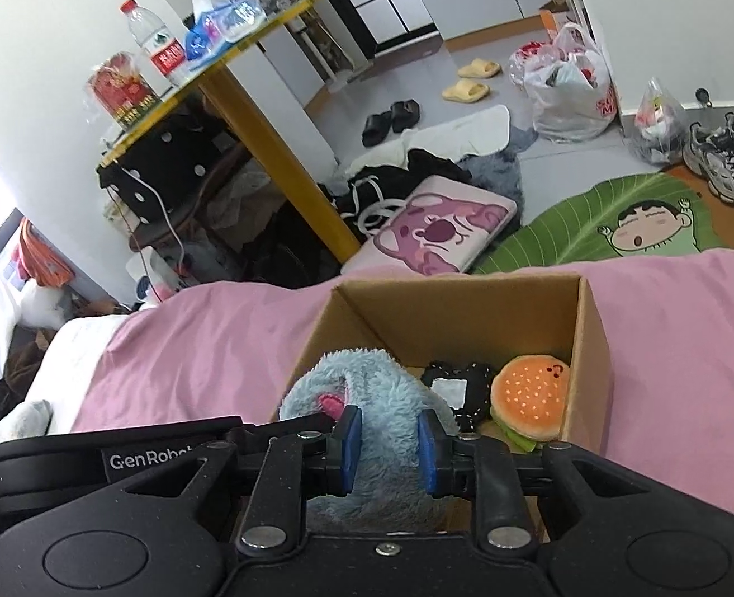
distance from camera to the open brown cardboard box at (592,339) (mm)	176
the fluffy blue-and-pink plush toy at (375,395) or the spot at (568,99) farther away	spot at (568,99)
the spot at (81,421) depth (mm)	594
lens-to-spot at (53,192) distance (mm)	1146
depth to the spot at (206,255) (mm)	1261
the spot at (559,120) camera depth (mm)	1043
